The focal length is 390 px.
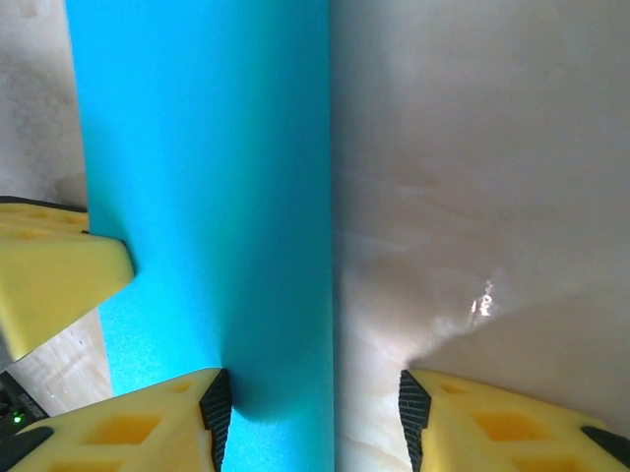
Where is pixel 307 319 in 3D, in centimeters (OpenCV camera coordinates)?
(-0.2, 1.9, 9.4)

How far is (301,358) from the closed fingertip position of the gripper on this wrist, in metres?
0.008

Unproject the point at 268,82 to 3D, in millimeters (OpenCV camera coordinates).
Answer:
(-9, -31, 76)

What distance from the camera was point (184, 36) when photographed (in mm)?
83

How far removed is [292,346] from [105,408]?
0.139 feet

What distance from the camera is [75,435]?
0.206 ft

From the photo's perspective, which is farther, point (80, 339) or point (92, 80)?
point (80, 339)

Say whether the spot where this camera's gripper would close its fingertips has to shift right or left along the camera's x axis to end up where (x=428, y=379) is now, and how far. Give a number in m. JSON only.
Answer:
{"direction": "right", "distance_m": 0.023}

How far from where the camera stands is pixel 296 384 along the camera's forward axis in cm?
10.1

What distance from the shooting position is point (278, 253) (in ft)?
0.29

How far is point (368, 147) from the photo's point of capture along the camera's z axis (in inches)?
2.95

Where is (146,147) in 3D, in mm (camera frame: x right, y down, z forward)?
(-44, -24, 101)

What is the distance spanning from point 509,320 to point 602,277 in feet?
0.06

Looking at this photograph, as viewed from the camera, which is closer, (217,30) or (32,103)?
(217,30)

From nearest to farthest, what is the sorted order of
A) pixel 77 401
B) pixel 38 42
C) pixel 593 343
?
pixel 593 343 → pixel 38 42 → pixel 77 401

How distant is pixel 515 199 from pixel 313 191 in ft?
0.13

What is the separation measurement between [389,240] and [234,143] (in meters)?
0.04

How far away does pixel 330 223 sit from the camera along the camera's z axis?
0.280ft

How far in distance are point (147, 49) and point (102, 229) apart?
6.3cm

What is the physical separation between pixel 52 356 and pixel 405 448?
28.6 cm

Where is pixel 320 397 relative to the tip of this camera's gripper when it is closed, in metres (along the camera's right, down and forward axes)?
(0.001, 0.007, 0.011)

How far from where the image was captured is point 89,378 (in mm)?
249

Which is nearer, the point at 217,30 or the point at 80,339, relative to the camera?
the point at 217,30

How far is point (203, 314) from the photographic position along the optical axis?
0.358ft

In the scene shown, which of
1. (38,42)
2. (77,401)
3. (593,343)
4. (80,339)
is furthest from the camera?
(77,401)

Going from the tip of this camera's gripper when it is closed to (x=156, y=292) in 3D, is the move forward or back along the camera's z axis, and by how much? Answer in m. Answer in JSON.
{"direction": "forward", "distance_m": 0.027}

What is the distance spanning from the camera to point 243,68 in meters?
0.08
